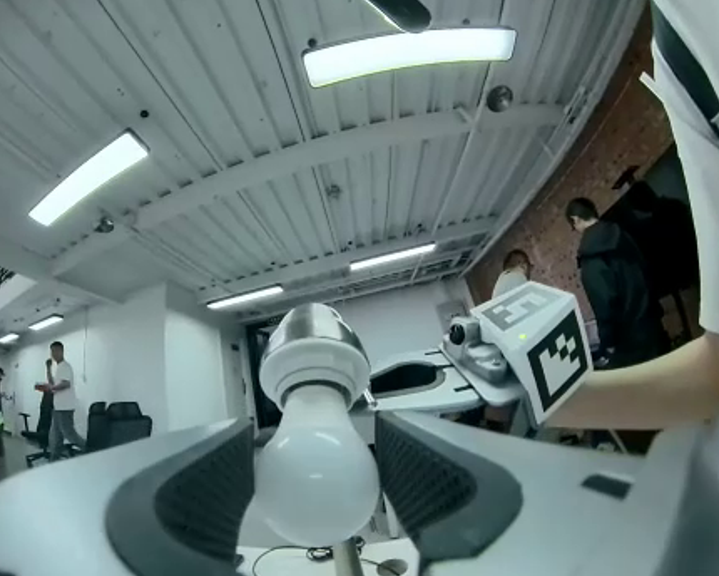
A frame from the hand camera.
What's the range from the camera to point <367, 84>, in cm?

154.6cm.

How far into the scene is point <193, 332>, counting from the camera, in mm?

3333mm.

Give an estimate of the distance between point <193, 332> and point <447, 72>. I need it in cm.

437.6cm.

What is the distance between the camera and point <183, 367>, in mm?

2900mm.

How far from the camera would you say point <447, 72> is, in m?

1.580m.

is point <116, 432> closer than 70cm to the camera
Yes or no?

No.

